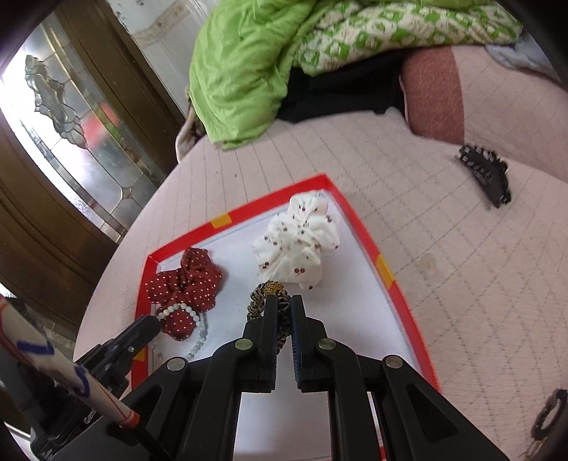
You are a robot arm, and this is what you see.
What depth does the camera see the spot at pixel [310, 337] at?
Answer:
0.079 metres
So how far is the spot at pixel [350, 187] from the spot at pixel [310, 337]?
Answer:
0.213 metres
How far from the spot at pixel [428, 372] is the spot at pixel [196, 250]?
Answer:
0.246 metres
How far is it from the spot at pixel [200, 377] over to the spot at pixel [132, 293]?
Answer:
0.305 metres
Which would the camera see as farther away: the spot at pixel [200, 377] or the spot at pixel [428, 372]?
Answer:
The spot at pixel [428, 372]
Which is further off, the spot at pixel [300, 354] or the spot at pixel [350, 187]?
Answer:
The spot at pixel [350, 187]
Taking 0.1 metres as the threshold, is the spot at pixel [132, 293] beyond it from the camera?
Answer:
Yes
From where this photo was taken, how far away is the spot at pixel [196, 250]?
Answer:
0.236 metres
